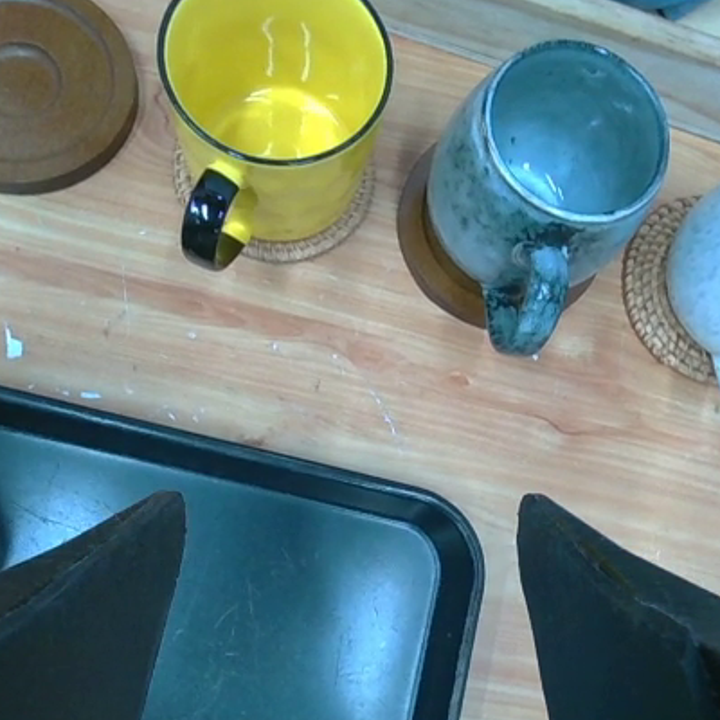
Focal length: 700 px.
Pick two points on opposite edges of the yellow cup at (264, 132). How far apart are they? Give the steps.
Real span ≈ 7.4 cm
Endpoints: (179, 132), (375, 132)
Apparent span = 375 - 179 = 196 px
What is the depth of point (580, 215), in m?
0.270
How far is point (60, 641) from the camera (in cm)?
9.2
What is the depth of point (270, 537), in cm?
32.3
